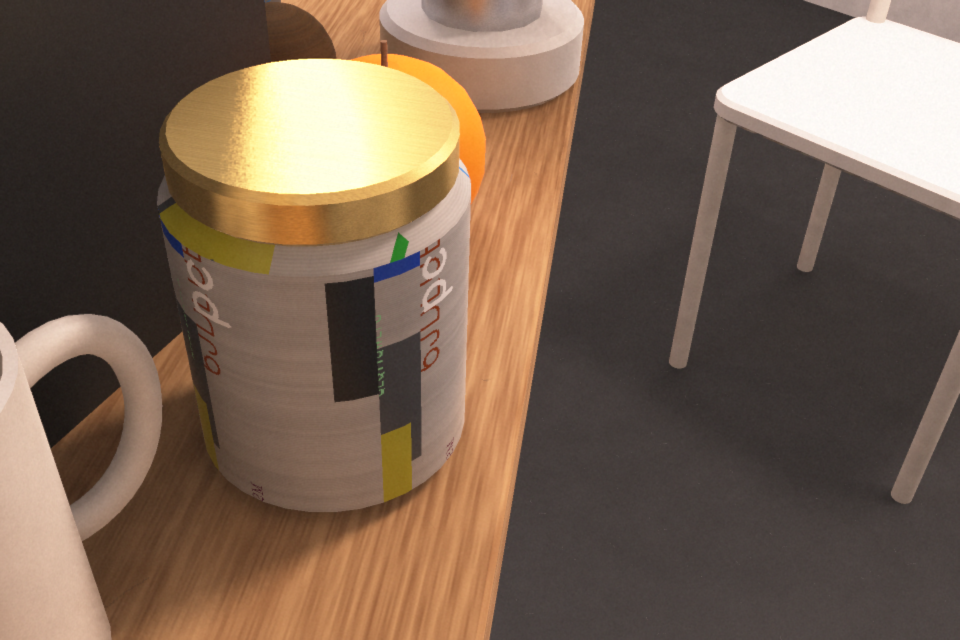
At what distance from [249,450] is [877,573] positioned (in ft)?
3.894

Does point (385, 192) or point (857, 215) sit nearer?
point (385, 192)

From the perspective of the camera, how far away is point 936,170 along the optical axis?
3.845ft

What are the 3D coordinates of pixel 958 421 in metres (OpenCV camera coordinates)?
(0.716, 0.152, 1.511)

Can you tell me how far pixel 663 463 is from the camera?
4.677 feet

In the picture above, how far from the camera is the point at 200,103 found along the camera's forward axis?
0.269 m

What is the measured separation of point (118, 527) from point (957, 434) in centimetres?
144.4

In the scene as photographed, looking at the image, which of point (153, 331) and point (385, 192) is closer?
point (385, 192)

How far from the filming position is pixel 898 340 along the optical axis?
165.6 cm

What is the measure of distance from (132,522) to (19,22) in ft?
0.472

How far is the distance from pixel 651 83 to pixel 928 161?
4.100 ft

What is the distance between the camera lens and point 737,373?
1.580 metres

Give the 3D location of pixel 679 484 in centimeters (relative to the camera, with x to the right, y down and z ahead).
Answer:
(27.6, 22.7, 139.6)

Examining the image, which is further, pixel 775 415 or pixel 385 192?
pixel 775 415

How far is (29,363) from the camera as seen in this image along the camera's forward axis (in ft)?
0.760

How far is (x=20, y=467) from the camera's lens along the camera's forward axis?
208 mm

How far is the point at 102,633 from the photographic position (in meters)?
0.259

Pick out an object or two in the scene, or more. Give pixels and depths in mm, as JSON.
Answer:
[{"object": "jar", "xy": [320, 277], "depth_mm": 245}]
